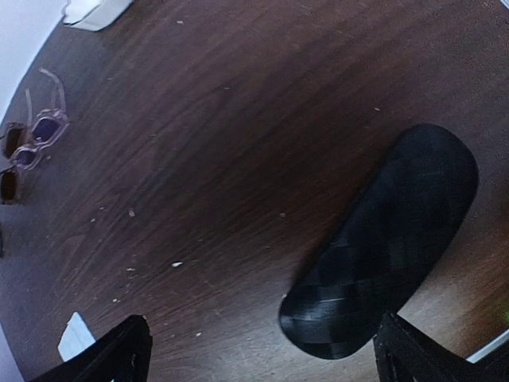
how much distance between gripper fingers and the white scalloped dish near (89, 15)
36.5 centimeters.

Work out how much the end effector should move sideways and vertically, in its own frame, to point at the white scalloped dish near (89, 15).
20.7 centimeters to the left, 18.6 centimeters up.

